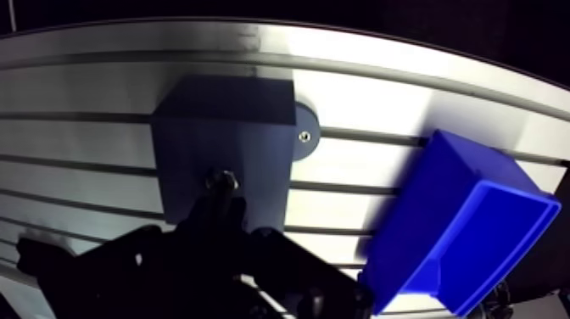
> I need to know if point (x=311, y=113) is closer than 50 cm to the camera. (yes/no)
Yes.
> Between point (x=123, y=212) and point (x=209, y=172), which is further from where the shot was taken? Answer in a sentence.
Comparing how far point (x=209, y=172) and point (x=123, y=212) are from the camera, the farther is point (x=123, y=212).
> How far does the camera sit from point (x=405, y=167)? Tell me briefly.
Point (x=405, y=167) appears at a camera distance of 25.1 cm.
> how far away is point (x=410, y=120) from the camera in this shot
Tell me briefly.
By my estimate, point (x=410, y=120) is 22.6 cm from the camera.
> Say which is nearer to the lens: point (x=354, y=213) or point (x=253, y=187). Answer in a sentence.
From the camera's viewpoint, the closer of point (x=354, y=213) and point (x=253, y=187) is point (x=253, y=187).
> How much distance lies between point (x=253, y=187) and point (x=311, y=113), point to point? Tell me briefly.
The distance separating point (x=253, y=187) and point (x=311, y=113) is roughly 7.2 cm.
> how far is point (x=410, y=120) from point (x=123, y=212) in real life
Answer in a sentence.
Point (x=410, y=120) lies at a distance from point (x=123, y=212) of about 26.9 cm.
